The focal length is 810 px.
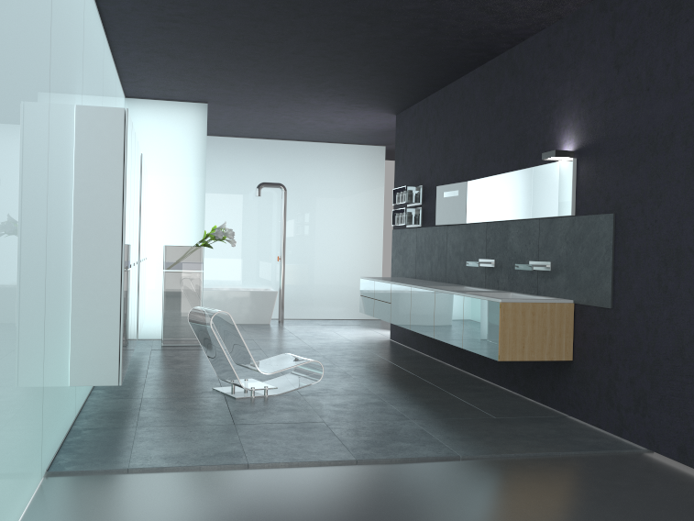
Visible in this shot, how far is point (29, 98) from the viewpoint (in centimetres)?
444

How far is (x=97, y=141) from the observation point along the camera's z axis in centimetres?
650

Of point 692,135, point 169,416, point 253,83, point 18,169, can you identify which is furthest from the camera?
point 253,83

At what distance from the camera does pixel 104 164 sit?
6508 millimetres

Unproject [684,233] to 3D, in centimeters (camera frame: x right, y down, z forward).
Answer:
(246, -20, 584)

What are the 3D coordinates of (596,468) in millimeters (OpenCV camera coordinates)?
(1779, 1482, 5742)

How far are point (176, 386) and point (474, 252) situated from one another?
3863mm

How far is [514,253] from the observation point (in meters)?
8.74

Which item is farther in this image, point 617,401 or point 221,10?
point 221,10

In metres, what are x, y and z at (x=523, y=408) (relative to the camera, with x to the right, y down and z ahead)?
(1.71, 1.44, 7.83)

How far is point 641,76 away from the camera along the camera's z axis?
21.1 ft

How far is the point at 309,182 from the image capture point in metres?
17.3

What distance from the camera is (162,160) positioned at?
508 inches

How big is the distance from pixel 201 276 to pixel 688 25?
819cm

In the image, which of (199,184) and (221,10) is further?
(199,184)

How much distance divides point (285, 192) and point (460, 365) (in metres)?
7.17

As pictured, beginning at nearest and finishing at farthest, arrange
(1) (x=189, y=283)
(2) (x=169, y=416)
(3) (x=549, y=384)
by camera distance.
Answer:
(2) (x=169, y=416) → (3) (x=549, y=384) → (1) (x=189, y=283)

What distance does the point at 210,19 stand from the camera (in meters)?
8.29

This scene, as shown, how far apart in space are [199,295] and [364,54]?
470cm

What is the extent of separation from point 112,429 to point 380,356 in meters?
5.46

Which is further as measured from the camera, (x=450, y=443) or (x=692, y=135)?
(x=450, y=443)

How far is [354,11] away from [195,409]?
4039 millimetres

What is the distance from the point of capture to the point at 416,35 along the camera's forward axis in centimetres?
860
